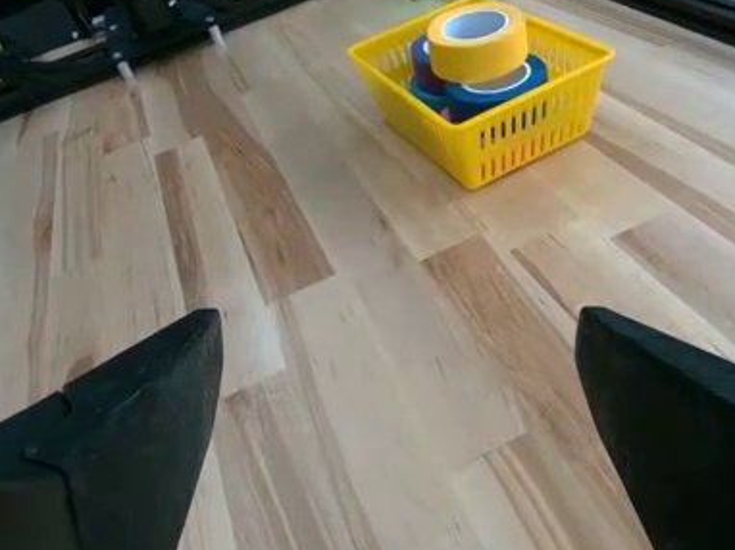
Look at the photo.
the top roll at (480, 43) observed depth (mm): 361
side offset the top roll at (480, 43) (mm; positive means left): -65
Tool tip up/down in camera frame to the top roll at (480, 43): up
